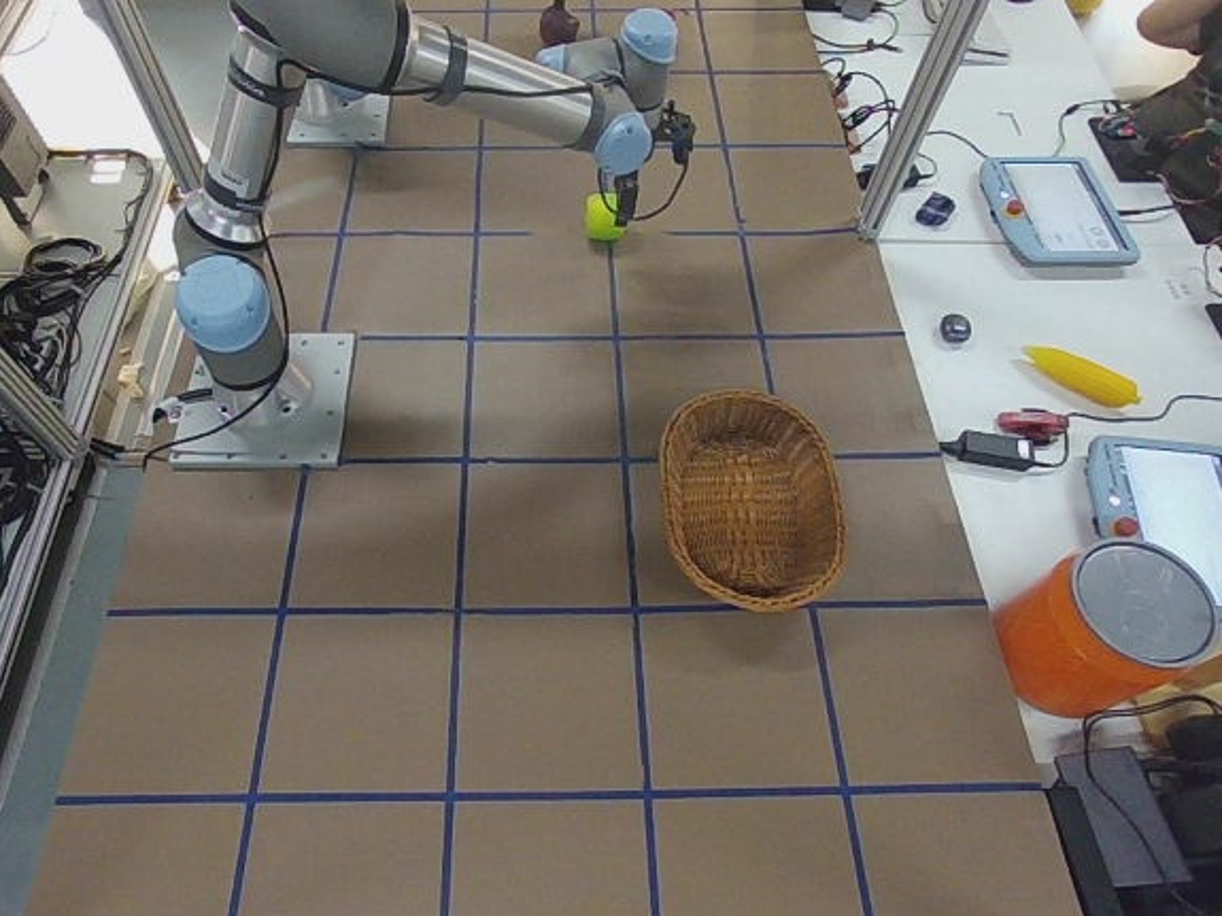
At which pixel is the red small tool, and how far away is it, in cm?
(1033, 423), 127.1 cm
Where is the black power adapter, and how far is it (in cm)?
(987, 447), 125.8 cm
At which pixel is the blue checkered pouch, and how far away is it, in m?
(936, 209), 1.526 m
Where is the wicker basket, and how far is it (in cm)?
(753, 487), 113.3 cm
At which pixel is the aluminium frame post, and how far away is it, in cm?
(953, 43), 109.9 cm
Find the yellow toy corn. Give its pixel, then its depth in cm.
(1099, 385), 129.7 cm
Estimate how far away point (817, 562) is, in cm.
103.5
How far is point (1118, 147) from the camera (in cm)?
161.0
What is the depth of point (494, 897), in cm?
89.0
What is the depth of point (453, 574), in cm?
108.9
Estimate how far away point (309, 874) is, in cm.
90.7
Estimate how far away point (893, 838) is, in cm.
91.6
